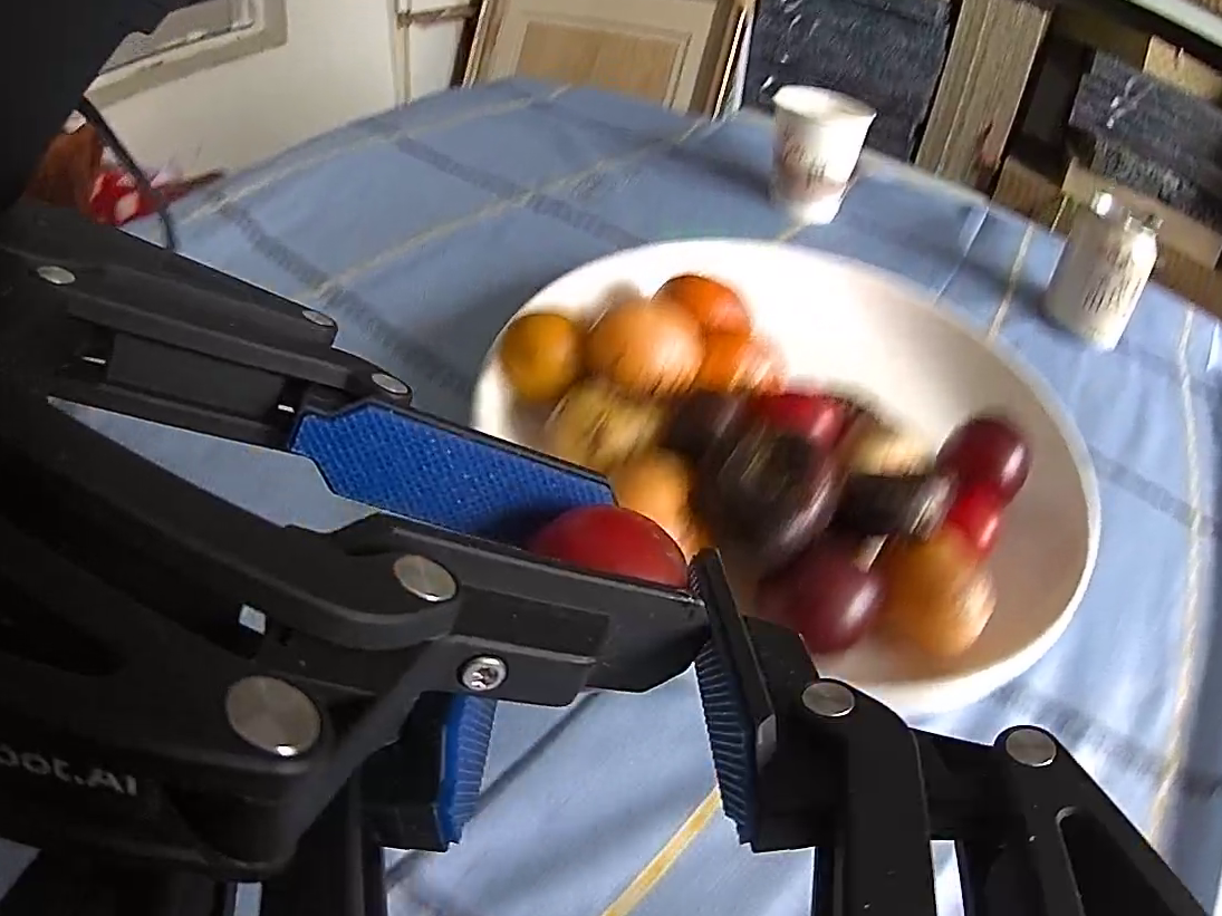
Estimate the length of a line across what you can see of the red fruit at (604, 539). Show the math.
True span ≈ 2.4 cm
Edges: (543, 527), (683, 555)
Span in the image = sqrt((683 - 543)^2 + (555 - 527)^2) = 143 px
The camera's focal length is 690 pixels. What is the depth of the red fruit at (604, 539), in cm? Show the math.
Distance = focal length * true span / span in the image = 690 * 2.4 / 143 = 11.6 cm
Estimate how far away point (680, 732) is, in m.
0.19
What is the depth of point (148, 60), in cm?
99.1
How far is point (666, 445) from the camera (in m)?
0.22
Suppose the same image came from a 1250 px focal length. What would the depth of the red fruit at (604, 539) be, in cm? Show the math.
Distance = focal length * true span / span in the image = 1250 * 2.4 / 143 = 21.0 cm
